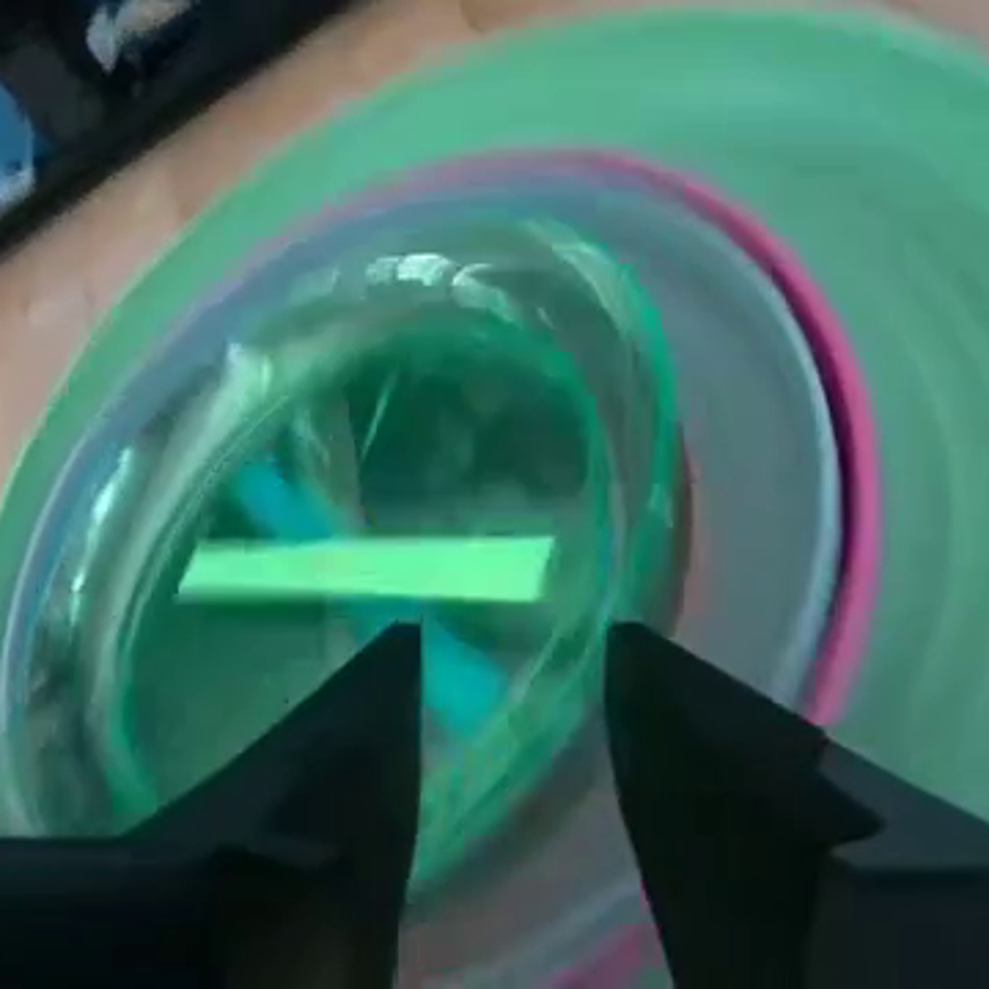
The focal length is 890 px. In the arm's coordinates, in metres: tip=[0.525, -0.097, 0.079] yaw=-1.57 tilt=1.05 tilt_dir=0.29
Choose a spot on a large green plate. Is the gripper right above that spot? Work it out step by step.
Large green plate: at (979, 232)
Spot straight below the gripper: (675, 832)
Offset right in the picture ≈ 0.083 m
Offset up in the picture ≈ 0.095 m
Picture right, in the arm's axes = (cos(yaw), sin(yaw)) = (cos(-1.57), sin(-1.57)) = (0.001, -1.000)
Picture up, in the arm's axes = (-sin(yaw), cos(yaw)) = (1.000, 0.001)
Move = offset right * picture right + offset up * picture up = 0.083 * (0.001, -1.000) + 0.095 * (1.000, 0.001) = (0.095, -0.083) m
Target = tip + move = (0.525, -0.097) + (0.095, -0.083) = (0.620, -0.180) m
Distance to move = sqrt(0.095^2 + (-0.083)^2) = 0.126 m
Lined up (within 0.02 m)? 0.126 >= 0.02, so no
